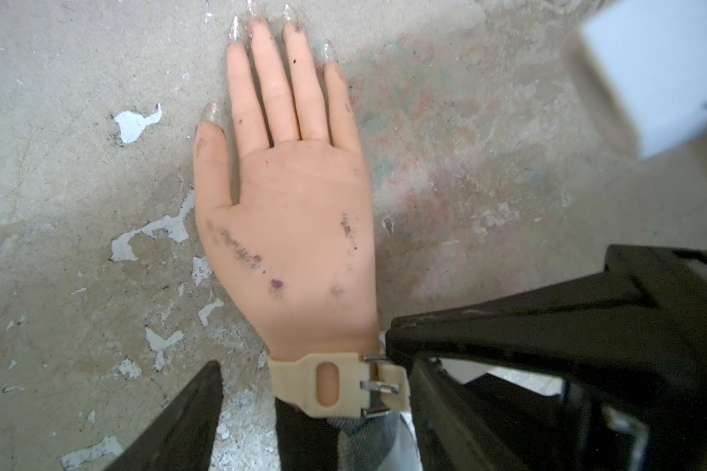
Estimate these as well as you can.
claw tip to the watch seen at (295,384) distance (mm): 17
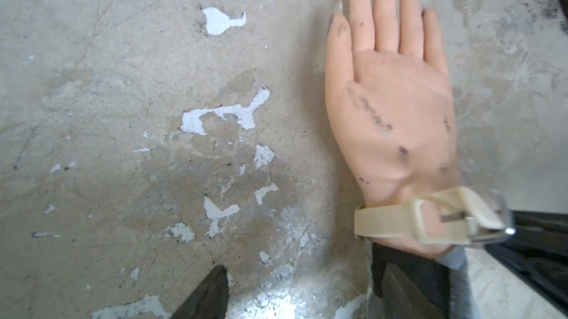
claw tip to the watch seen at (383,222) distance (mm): 48
